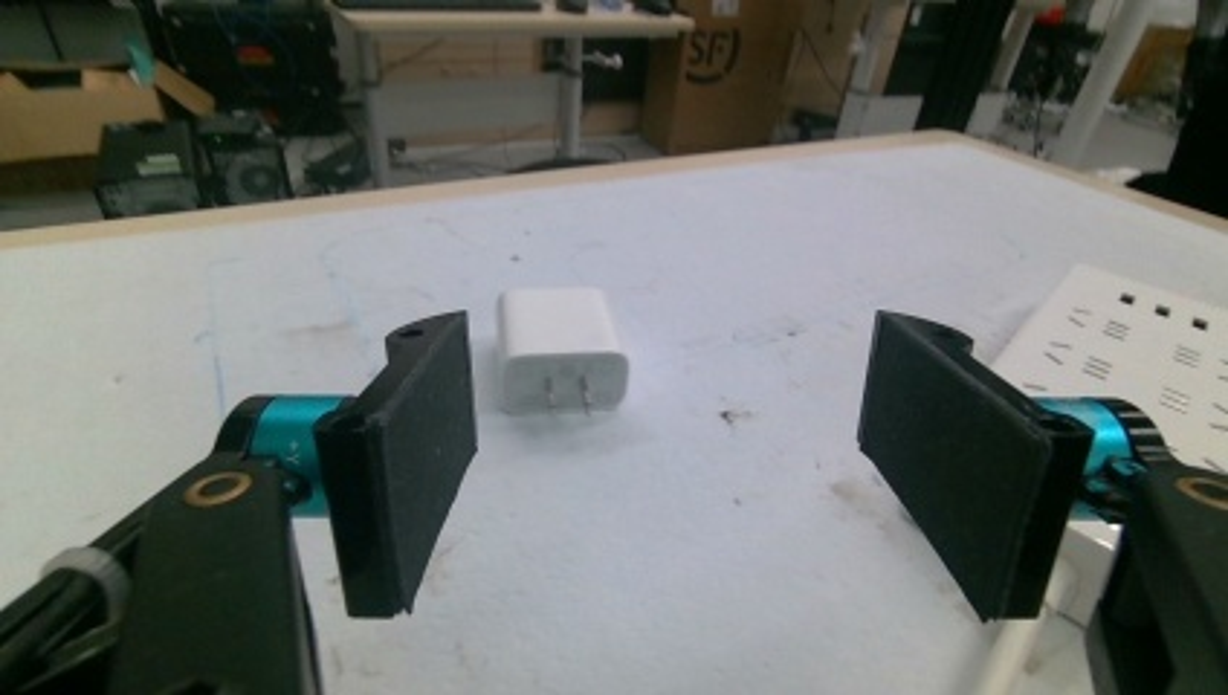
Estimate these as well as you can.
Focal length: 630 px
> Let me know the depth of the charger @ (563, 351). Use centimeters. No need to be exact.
~23 centimeters.
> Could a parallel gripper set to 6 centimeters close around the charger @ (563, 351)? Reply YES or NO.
YES.
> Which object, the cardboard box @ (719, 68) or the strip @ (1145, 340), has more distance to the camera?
The cardboard box.
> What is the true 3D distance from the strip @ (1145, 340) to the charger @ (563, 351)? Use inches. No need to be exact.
~10 inches.
